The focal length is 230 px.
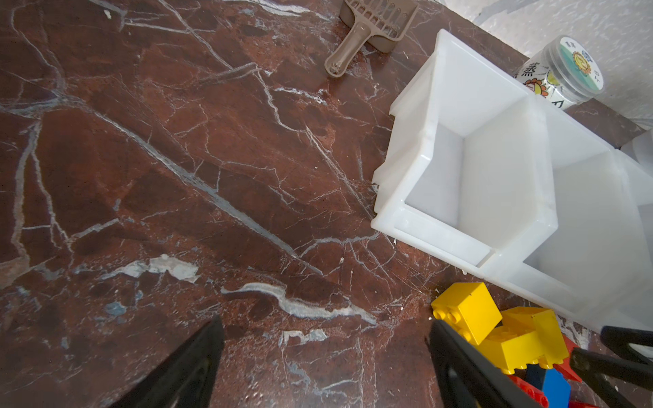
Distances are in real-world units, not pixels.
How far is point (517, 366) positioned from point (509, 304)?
73 mm

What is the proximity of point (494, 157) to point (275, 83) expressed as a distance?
0.239m

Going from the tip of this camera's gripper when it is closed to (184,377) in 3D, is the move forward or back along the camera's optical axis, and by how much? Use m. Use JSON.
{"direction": "back", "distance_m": 0.023}

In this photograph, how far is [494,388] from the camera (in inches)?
2.39

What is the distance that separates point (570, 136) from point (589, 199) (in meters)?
0.069

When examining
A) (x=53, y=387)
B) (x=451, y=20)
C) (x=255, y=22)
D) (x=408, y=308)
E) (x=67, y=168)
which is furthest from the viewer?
(x=451, y=20)

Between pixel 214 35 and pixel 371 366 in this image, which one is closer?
pixel 371 366

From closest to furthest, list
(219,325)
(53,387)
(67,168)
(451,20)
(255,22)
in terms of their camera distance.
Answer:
(219,325) → (53,387) → (67,168) → (255,22) → (451,20)

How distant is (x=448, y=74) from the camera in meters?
0.240

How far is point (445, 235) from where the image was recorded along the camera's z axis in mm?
193

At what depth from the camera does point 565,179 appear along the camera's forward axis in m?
0.284

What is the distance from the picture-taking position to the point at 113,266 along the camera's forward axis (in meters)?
0.151

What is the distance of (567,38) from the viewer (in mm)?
289

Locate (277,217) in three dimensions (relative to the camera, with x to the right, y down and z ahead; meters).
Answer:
(-0.041, 0.012, 0.195)

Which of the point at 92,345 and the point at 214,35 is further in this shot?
the point at 214,35

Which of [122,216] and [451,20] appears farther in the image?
[451,20]

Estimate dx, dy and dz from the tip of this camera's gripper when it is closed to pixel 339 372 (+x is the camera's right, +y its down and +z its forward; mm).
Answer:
(12, 70, 81)

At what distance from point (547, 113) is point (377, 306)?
0.257m

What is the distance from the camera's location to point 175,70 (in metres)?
0.204

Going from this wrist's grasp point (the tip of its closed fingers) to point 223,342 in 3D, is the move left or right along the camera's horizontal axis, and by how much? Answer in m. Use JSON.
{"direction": "left", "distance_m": 0.042}

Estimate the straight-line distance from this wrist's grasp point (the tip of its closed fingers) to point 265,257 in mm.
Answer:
101

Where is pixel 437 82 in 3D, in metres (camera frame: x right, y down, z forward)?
(0.093, -0.093, 0.190)

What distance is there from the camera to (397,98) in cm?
25.8

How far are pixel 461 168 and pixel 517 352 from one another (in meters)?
0.180

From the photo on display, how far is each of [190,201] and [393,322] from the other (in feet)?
0.630

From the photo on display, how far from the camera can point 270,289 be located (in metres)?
0.177

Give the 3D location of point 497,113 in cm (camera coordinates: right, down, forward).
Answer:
(19.4, -9.3, 25.9)
